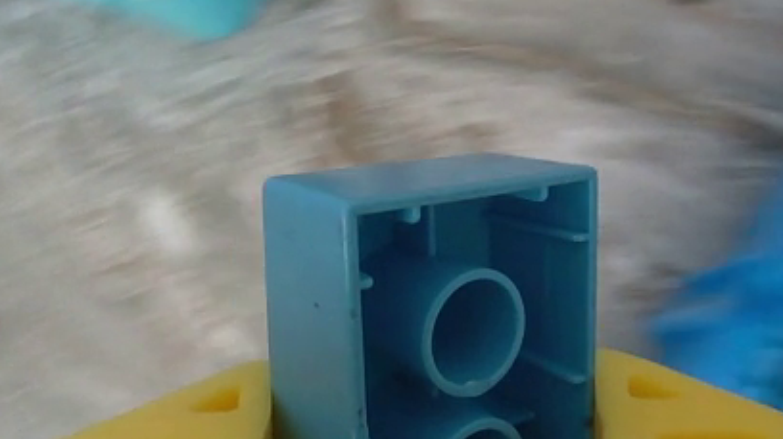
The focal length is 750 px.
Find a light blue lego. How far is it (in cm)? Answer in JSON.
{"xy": [430, 284], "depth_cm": 7.5}
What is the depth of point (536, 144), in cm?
31.4
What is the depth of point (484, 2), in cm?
33.5
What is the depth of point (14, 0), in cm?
34.6
